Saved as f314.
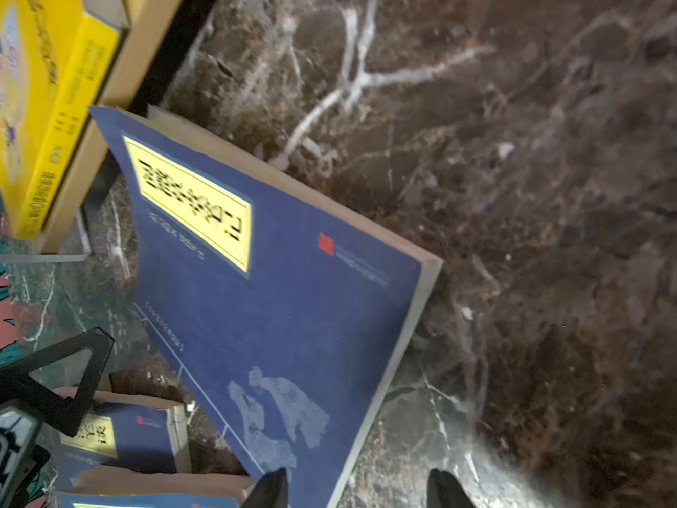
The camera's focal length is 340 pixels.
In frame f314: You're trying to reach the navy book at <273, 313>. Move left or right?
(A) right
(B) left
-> (B) left
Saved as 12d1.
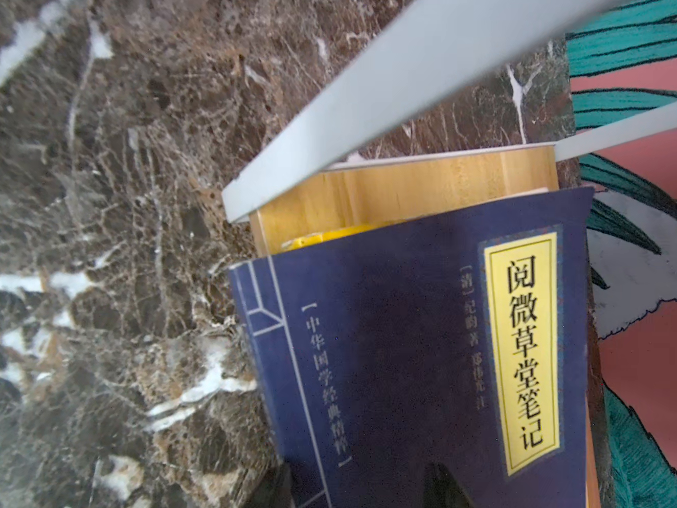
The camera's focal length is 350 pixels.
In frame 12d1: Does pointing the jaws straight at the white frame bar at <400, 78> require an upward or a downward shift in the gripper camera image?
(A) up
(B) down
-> (A) up
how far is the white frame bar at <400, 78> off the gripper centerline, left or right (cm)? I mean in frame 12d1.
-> Right by 0.7 centimeters
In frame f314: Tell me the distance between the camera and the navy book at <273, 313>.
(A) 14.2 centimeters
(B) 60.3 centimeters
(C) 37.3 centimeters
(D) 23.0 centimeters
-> (A) 14.2 centimeters
